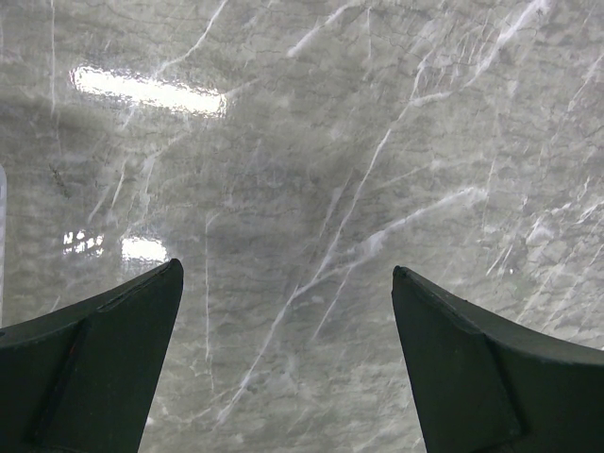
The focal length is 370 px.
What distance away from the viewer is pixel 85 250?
8.38 inches

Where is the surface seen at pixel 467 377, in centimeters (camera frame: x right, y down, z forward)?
(3.7, 3.3, 8.2)

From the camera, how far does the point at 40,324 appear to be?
84mm

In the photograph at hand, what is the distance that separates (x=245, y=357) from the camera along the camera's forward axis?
0.252 meters

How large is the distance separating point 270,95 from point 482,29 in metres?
0.146

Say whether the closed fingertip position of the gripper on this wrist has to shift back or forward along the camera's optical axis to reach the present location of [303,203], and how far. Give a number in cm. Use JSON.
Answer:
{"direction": "forward", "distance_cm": 8.7}

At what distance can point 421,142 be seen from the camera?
245mm

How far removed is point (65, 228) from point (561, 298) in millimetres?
369

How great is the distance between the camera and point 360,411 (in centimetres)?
28.5

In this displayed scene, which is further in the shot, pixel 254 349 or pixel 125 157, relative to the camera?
pixel 254 349

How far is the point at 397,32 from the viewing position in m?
0.225

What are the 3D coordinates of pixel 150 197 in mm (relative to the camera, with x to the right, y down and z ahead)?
(-87, -18, 214)

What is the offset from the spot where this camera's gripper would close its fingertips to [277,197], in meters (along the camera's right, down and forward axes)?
(-0.008, -0.037, 0.082)

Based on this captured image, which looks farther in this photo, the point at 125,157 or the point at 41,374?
the point at 125,157

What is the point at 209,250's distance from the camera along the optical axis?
22.9 cm

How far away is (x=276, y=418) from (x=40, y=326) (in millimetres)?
223

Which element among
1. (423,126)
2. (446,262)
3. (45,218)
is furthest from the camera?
(446,262)

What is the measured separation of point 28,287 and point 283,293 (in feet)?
0.493

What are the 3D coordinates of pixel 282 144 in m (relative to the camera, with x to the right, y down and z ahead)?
(-0.011, -0.051, 0.225)

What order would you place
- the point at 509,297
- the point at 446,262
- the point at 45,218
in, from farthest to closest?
the point at 509,297 > the point at 446,262 > the point at 45,218

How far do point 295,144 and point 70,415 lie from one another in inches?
7.08

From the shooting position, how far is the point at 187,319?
23.6 centimetres

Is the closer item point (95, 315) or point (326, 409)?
point (95, 315)

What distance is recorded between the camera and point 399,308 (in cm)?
14.0

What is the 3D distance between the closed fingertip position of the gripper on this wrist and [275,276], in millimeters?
95

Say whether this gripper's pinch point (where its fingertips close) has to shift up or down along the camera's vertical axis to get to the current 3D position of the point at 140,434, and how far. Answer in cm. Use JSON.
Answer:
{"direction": "down", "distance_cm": 4.7}

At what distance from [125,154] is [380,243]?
6.66 inches
